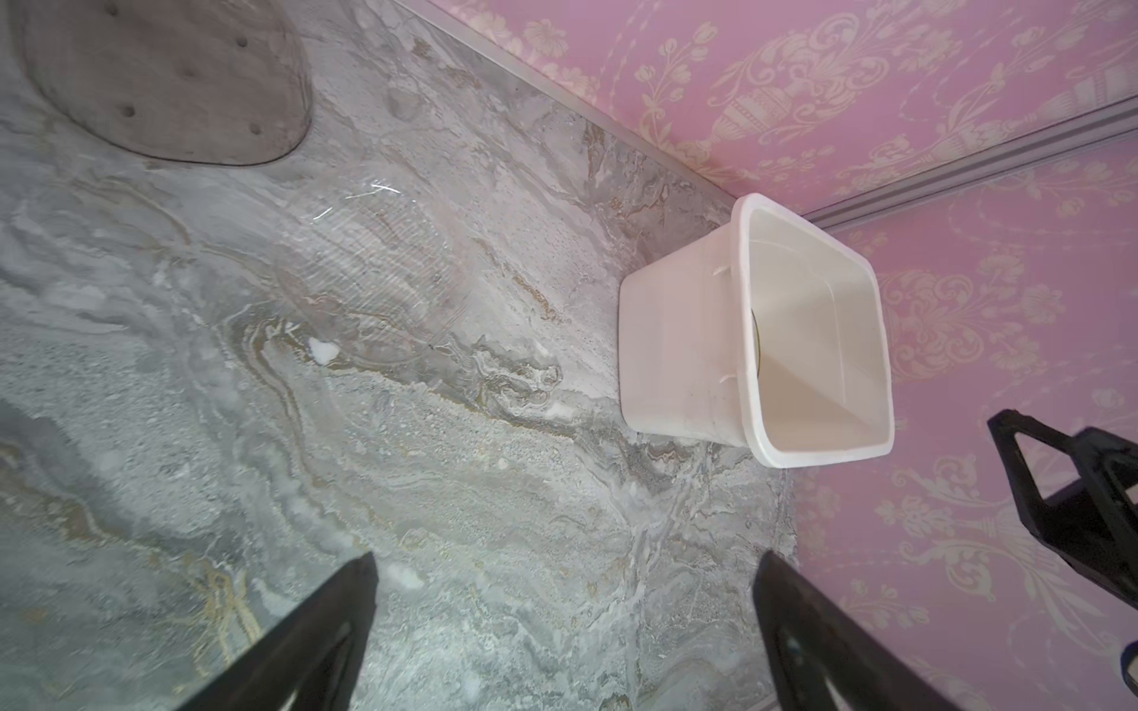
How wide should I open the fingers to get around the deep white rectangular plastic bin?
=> 8.4 in
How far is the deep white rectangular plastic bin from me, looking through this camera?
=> 15.9 in
